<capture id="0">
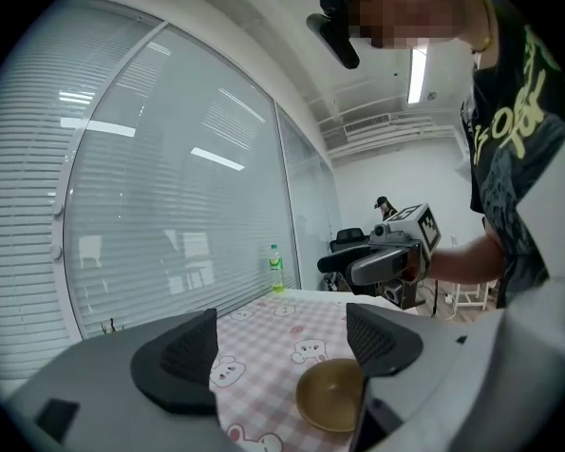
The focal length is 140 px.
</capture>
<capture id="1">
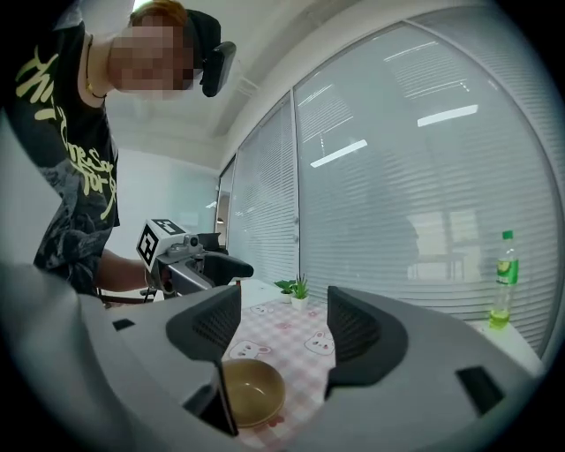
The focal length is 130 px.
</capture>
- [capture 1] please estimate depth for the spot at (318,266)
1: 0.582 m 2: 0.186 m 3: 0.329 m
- 1
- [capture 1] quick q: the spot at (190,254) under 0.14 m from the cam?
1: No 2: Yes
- 1
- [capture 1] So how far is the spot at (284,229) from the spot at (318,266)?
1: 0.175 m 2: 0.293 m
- 2
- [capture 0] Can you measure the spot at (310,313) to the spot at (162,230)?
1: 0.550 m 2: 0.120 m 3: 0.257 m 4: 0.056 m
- 1
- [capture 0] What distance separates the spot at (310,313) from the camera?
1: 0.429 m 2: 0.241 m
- 1
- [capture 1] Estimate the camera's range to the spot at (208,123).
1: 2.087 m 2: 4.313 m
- 1
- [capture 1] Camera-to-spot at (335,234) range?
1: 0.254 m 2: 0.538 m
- 2
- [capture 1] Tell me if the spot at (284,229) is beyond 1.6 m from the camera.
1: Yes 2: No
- 2
